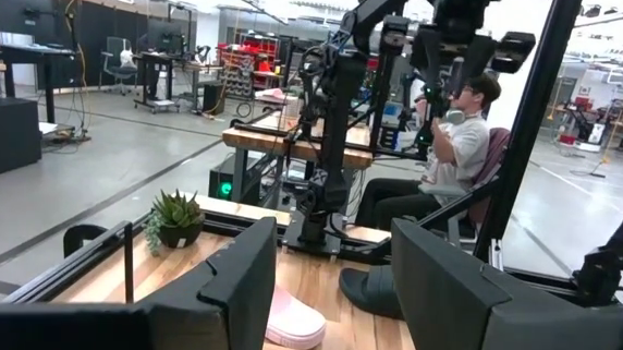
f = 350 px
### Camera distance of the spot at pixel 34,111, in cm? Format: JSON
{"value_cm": 318.9}

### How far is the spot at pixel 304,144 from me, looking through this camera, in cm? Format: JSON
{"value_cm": 184.2}

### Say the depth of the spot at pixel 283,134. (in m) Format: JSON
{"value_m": 1.988}

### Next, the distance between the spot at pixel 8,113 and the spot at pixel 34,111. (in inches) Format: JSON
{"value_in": 9.7}

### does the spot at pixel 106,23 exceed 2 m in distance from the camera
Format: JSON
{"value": true}

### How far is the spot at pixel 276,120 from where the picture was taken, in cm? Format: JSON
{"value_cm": 234.5}

